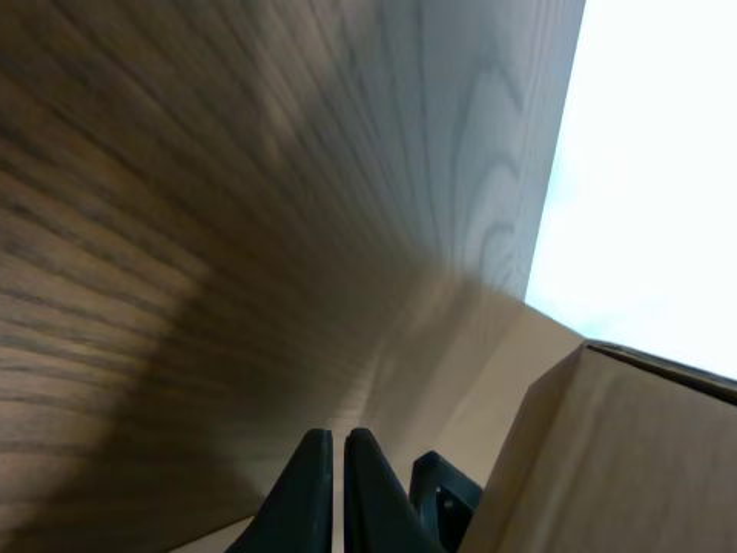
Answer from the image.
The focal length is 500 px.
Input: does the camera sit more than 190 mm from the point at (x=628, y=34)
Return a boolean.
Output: true
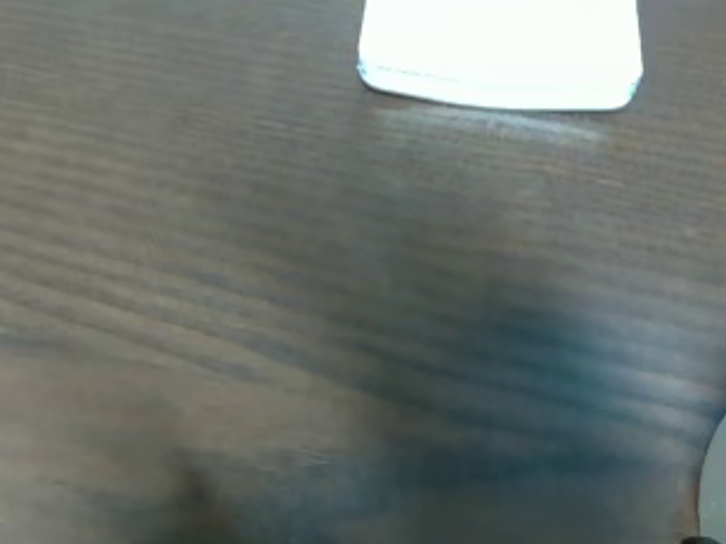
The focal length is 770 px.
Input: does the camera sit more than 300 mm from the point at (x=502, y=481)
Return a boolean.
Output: false
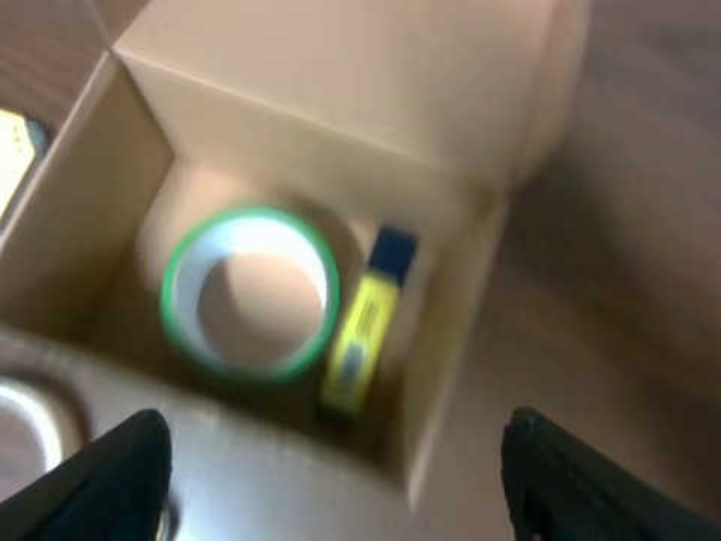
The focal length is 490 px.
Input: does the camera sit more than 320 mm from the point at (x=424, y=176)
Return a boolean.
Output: false
